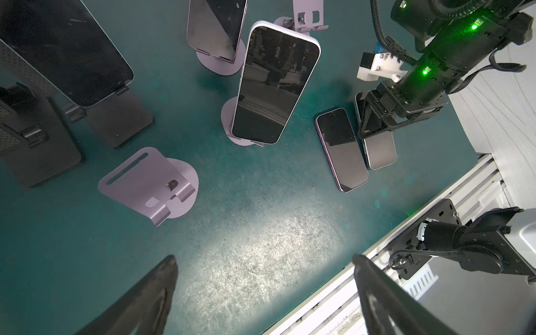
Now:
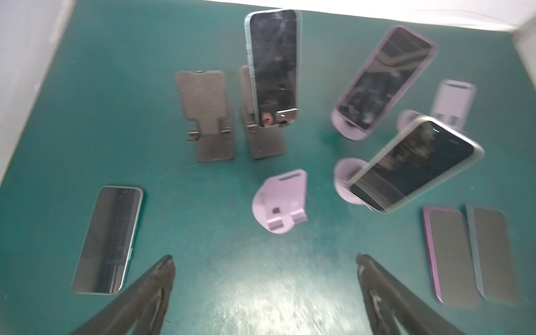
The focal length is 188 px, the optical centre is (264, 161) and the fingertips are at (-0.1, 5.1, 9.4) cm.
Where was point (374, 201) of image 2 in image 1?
[264, 135]
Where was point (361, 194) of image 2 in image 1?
[247, 134]
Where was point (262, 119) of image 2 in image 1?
[83, 96]
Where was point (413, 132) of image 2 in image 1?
[250, 47]
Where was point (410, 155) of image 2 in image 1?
[266, 72]
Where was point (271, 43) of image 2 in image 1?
out of view
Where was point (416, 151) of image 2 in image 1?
[267, 67]
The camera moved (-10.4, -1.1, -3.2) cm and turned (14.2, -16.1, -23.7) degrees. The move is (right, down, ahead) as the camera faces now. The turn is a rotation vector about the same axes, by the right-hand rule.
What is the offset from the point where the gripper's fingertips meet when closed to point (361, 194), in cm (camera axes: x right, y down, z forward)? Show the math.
Match in image 1: (247, 134)
Lens distortion: small
Without the rotation = (247, 134) rotated by (-14.2, 16.1, 23.7) degrees = (302, 186)
Disparity in x = 302 - 361 = -59 px
Pixels from centre = 302 - 264 = 38 px
Depth = (focal length · move right - pixels from centre · move ahead) / disparity = (188 · (-10.4) - 38 · (-3.2)) / (-59) = (-1955.2 - (-121.6)) / (-59) = -1833.6 / (-59) = 31.1 cm
Right of the camera ≈ 16.1 cm
Down from the camera ≈ 5.2 cm
From the fingertips = (right, down, depth) - fingertips = (16.1, 5.2, 31.1) - (-0.1, 5.1, 9.4) = (16.2, 0.1, 21.7) cm
If I closed now, would that point be between the fingertips? no
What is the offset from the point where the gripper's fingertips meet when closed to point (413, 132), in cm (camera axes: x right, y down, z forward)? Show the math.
Match in image 1: (250, 47)
Lens distortion: small
Without the rotation = (250, 47) rotated by (-14.2, 16.1, 23.7) degrees = (336, 113)
Disparity in x = 336 - 413 = -77 px
Pixels from centre = 336 - 264 = 72 px
Depth = (focal length · move right - pixels from centre · move ahead) / disparity = (188 · (-10.4) - 72 · (-3.2)) / (-77) = (-1955.2 - (-230.4)) / (-77) = -1724.8 / (-77) = 22.4 cm
Right of the camera ≈ 17.8 cm
Down from the camera ≈ -3.2 cm
From the fingertips = (right, down, depth) - fingertips = (17.8, -3.2, 22.4) - (-0.1, 5.1, 9.4) = (17.9, -8.3, 13.0) cm
If I closed now, would that point be between the fingertips? no
